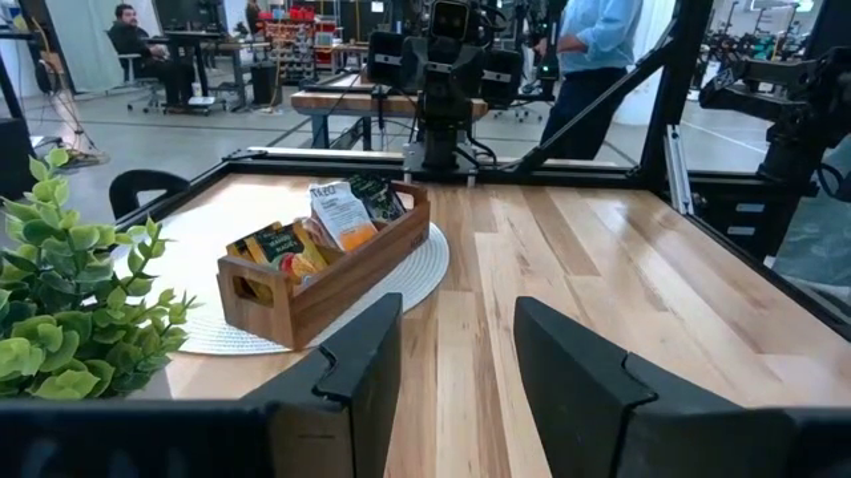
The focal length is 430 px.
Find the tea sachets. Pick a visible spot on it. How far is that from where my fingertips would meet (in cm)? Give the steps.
Where the fingertips would meet: pixel (468, 317), depth: about 11.0 cm
Tea sachets: pixel (345, 211), depth: about 42.3 cm
Forward = object depth - fingertip depth = 42.3 - 11.0 = 31.3 cm
Right of the fingertips: about -9.2 cm
Down from the fingertips: about -4.9 cm
Total distance = sqrt(forward^2 + right^2 + down^2) = sqrt(31.3^2 + (-9.2)^2 + (-4.9)^2) = 33.0 cm
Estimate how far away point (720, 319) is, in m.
0.391
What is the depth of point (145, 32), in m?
4.070
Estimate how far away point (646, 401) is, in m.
0.059
